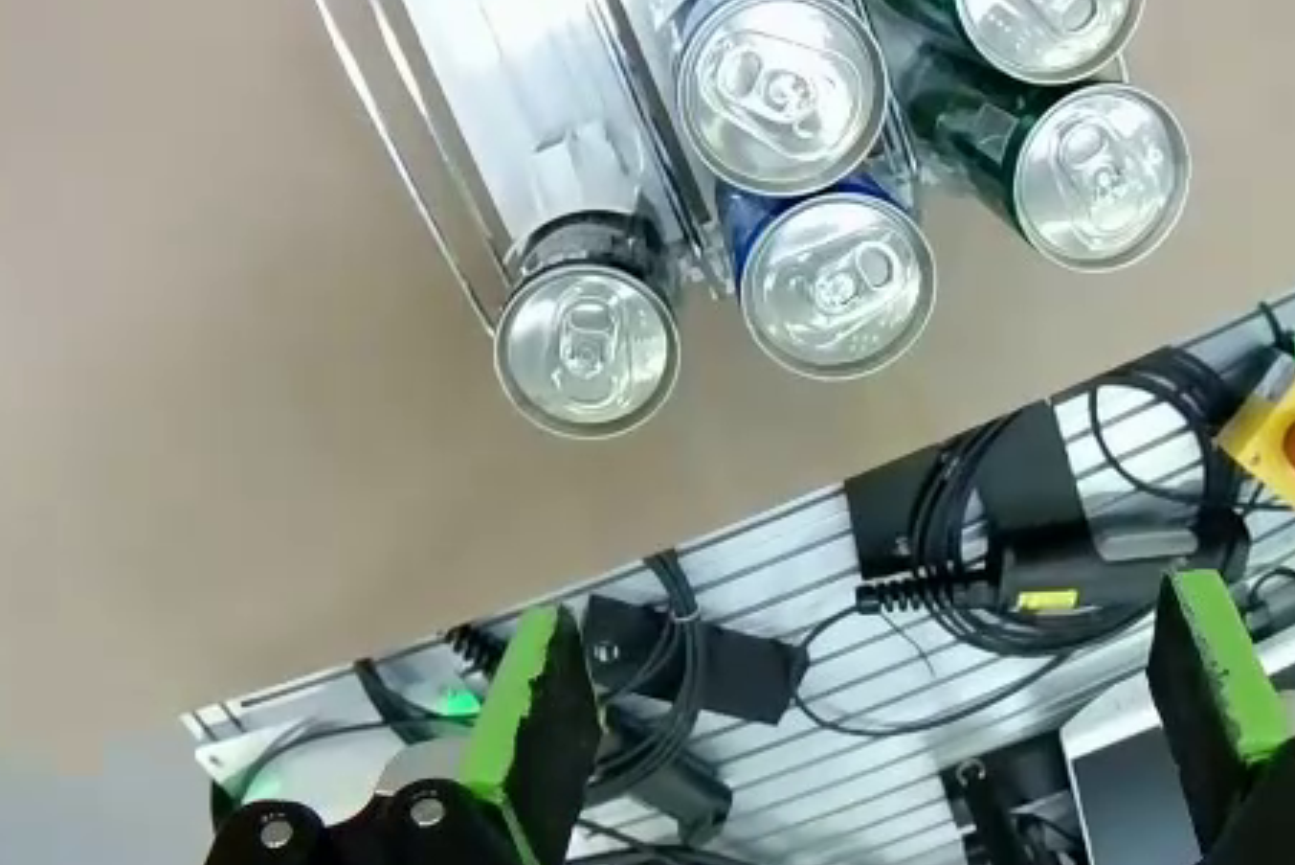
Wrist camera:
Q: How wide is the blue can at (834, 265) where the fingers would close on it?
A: Around 51 millimeters
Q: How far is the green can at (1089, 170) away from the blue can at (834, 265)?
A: Around 72 millimeters
